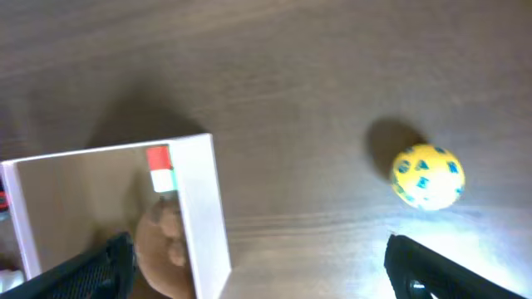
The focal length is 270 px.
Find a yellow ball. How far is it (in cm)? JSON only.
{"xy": [427, 171], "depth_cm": 25.6}
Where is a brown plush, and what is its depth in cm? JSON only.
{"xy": [160, 237], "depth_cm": 29.2}
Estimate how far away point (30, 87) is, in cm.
36.9
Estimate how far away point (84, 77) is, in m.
0.356
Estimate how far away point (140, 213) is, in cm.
36.7
